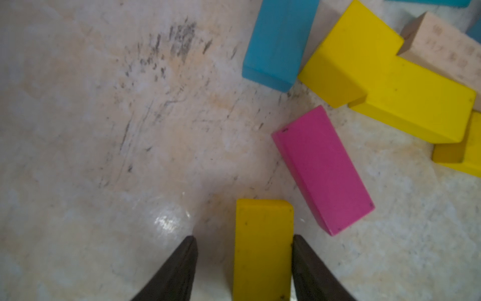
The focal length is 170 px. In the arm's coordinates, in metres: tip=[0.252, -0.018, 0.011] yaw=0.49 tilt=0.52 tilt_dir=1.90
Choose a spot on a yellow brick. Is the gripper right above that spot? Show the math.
Yellow brick: pixel (262, 224)
Going straight down, the gripper lands at: (243, 244)
Error right in the picture ≈ 0.009 m
Error up in the picture ≈ 0.015 m
Picture right, in the arm's axes = (cos(yaw), sin(yaw)) = (cos(0.49), sin(0.49)) = (0.882, 0.471)
Picture up, in the arm's axes = (-sin(yaw), cos(yaw)) = (-0.471, 0.882)
Move = error right × picture right + error up × picture up = 0.009 × (0.882, 0.471) + 0.015 × (-0.471, 0.882) = (0.001, 0.017) m
New position = tip + move = (0.252, -0.018) + (0.001, 0.017) = (0.253, -0.001) m
Length of the move = √(0.001² + 0.017²) = 0.017 m
Lined up (within 0.02 m)? 0.017 < 0.02, so yes
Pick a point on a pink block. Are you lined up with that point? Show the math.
Pink block: pixel (322, 169)
Going straight down, the gripper lands at: (243, 244)
Error right in the picture ≈ 0.040 m
Error up in the picture ≈ 0.040 m
Picture right, in the arm's axes = (cos(yaw), sin(yaw)) = (cos(0.49), sin(0.49)) = (0.882, 0.471)
Picture up, in the arm's axes = (-sin(yaw), cos(yaw)) = (-0.471, 0.882)
Move = error right × picture right + error up × picture up = 0.040 × (0.882, 0.471) + 0.040 × (-0.471, 0.882) = (0.016, 0.054) m
New position = tip + move = (0.252, -0.018) + (0.016, 0.054) = (0.268, 0.036) m
Length of the move = √(0.016² + 0.054²) = 0.056 m
Lined up (within 0.02 m)? 0.056 ≥ 0.02, so no
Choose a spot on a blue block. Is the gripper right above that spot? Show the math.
Blue block: pixel (278, 42)
Going straight down, the gripper lands at: (243, 244)
Error right in the picture ≈ 0.018 m
Error up in the picture ≈ 0.102 m
Picture right, in the arm's axes = (cos(yaw), sin(yaw)) = (cos(0.49), sin(0.49)) = (0.882, 0.471)
Picture up, in the arm's axes = (-sin(yaw), cos(yaw)) = (-0.471, 0.882)
Move = error right × picture right + error up × picture up = 0.018 × (0.882, 0.471) + 0.102 × (-0.471, 0.882) = (-0.032, 0.098) m
New position = tip + move = (0.252, -0.018) + (-0.032, 0.098) = (0.220, 0.080) m
Length of the move = √((-0.032)² + 0.098²) = 0.103 m
Lined up (within 0.02 m)? 0.103 ≥ 0.02, so no
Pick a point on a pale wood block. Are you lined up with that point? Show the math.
Pale wood block: pixel (443, 49)
Going straight down, the gripper lands at: (243, 244)
Error right in the picture ≈ 0.112 m
Error up in the picture ≈ 0.102 m
Picture right, in the arm's axes = (cos(yaw), sin(yaw)) = (cos(0.49), sin(0.49)) = (0.882, 0.471)
Picture up, in the arm's axes = (-sin(yaw), cos(yaw)) = (-0.471, 0.882)
Move = error right × picture right + error up × picture up = 0.112 × (0.882, 0.471) + 0.102 × (-0.471, 0.882) = (0.051, 0.143) m
New position = tip + move = (0.252, -0.018) + (0.051, 0.143) = (0.303, 0.125) m
Length of the move = √(0.051² + 0.143²) = 0.152 m
Lined up (within 0.02 m)? 0.152 ≥ 0.02, so no
